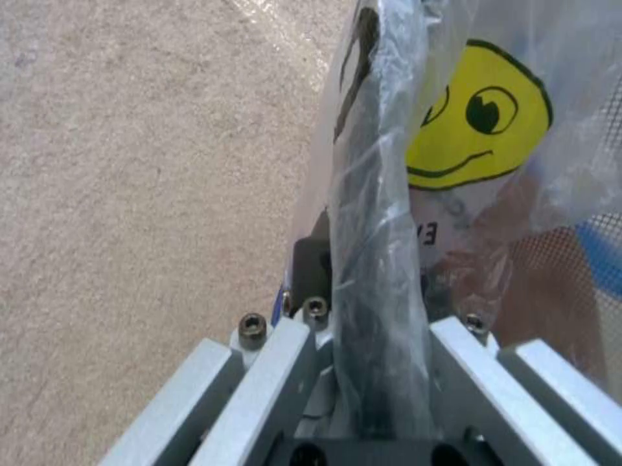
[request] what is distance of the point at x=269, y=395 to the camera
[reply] 6.8 cm.
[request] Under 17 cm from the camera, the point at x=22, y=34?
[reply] No.
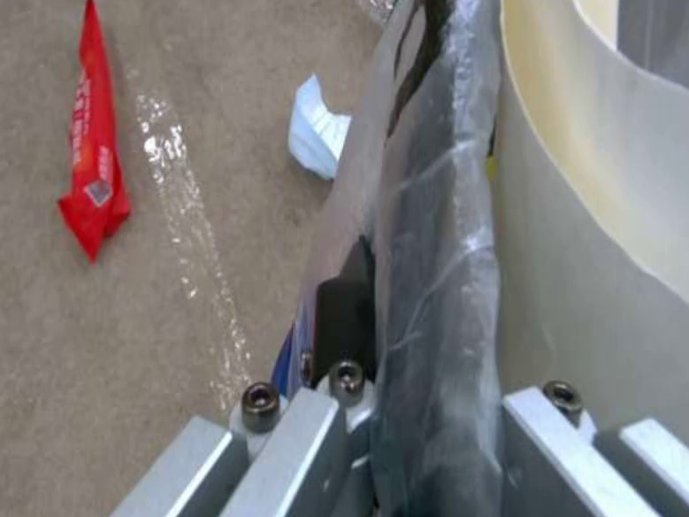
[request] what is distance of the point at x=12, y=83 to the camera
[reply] 48.6 cm.
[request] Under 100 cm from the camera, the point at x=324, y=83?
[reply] Yes.
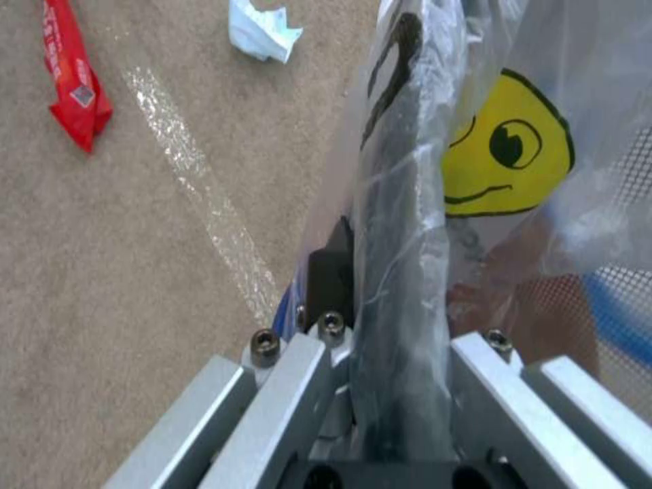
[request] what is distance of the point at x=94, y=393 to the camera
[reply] 35.8 cm.
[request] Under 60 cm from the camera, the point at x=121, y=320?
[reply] Yes.
